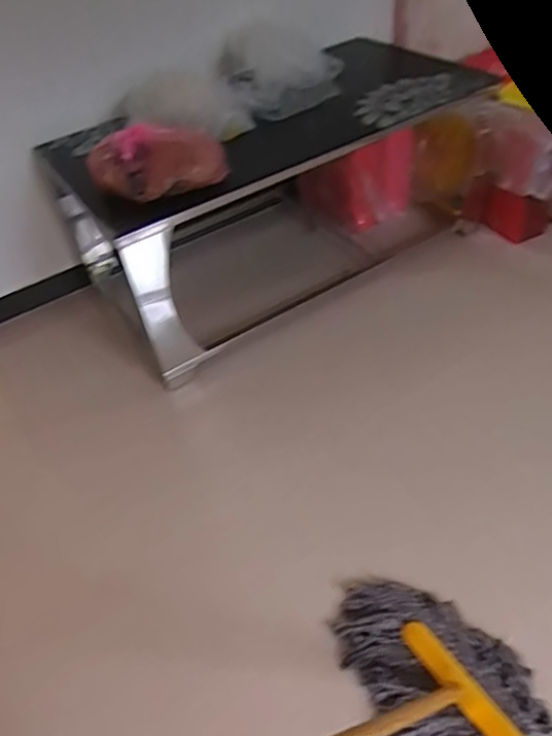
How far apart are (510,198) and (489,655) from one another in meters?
1.45

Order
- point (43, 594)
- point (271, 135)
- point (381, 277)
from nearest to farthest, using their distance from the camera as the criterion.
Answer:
point (271, 135), point (43, 594), point (381, 277)

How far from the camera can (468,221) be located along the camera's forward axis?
2060 millimetres

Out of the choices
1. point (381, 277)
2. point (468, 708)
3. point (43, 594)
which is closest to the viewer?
point (468, 708)

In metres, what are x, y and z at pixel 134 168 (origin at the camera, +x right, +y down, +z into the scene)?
(-0.335, -0.471, 1.368)

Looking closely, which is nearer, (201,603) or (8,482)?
(8,482)

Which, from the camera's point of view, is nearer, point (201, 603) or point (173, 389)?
point (173, 389)

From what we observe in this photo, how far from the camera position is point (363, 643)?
111.5 centimetres

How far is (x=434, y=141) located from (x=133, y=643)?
78.74 inches

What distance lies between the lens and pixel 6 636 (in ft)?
5.91

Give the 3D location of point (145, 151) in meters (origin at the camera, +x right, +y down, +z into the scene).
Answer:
(-0.308, -0.513, 1.370)

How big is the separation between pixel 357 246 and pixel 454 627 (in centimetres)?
146.6

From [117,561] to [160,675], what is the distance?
394mm

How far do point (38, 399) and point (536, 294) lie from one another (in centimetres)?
170.8

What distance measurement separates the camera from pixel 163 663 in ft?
6.29

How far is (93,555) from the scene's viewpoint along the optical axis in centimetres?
190.2

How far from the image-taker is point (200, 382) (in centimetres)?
174.8

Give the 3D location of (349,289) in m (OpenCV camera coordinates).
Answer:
(0.249, -0.266, 1.955)

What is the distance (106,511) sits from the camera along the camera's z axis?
1.90 m

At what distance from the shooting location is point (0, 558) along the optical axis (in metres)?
1.78

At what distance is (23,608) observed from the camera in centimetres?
181.8

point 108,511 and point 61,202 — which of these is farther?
point 61,202

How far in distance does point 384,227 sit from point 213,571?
1406mm
